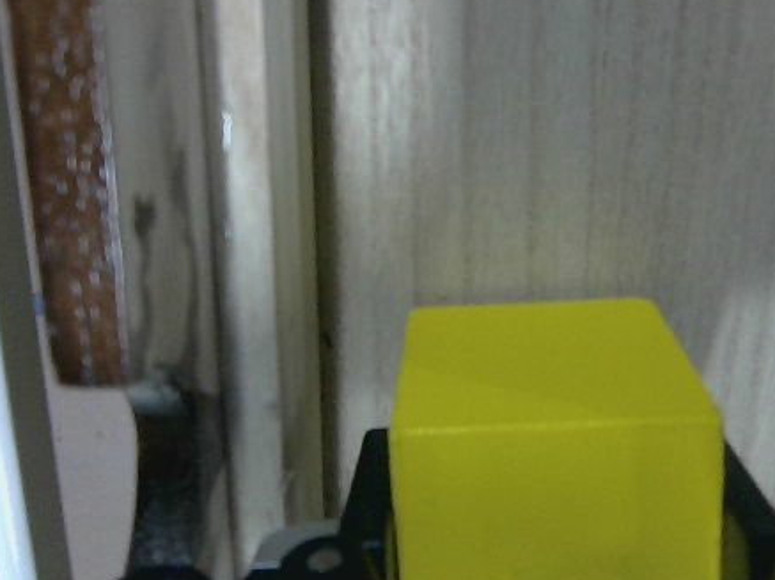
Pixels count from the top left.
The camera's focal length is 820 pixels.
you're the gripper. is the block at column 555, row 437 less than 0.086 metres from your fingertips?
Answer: Yes.
